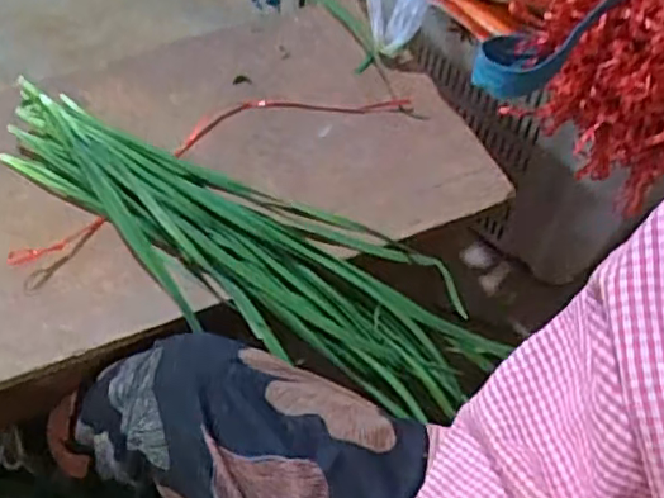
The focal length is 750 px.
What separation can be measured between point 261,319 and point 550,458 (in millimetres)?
296

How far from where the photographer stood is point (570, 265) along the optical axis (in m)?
0.887

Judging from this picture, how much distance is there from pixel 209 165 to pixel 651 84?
1.158 ft

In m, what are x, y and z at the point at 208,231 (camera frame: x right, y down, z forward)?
(-0.100, -0.014, 0.602)

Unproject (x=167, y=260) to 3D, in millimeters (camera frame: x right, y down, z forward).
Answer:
(-131, 9, 592)

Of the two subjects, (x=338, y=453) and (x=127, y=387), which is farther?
(x=127, y=387)

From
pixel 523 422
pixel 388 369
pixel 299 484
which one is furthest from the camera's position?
pixel 388 369

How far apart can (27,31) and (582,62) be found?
828mm

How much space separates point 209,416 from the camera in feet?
1.381

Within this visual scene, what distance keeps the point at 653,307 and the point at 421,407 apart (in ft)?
1.089

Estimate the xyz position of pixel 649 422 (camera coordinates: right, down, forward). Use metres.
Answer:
(0.107, 0.059, 0.257)

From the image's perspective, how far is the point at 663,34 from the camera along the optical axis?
0.520 meters

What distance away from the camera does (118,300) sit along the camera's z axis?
22.98 inches

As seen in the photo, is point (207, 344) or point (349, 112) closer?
point (207, 344)

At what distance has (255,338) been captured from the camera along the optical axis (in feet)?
1.897

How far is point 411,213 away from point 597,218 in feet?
0.904

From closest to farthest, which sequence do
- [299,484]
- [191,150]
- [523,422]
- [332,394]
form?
[523,422] → [299,484] → [332,394] → [191,150]

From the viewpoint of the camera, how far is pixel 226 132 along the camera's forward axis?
2.227 ft

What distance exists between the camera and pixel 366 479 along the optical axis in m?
0.411

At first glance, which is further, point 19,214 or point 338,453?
point 19,214

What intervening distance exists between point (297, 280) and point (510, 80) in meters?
0.219

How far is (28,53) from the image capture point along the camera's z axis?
1074 millimetres

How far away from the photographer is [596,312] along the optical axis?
0.298 metres
